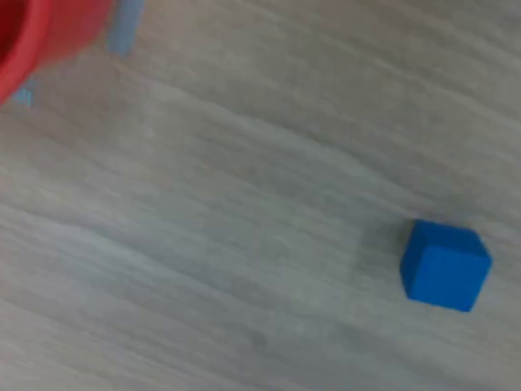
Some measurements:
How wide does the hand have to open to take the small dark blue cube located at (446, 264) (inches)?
1.3 inches.
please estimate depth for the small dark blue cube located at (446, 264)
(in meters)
0.215 meters.
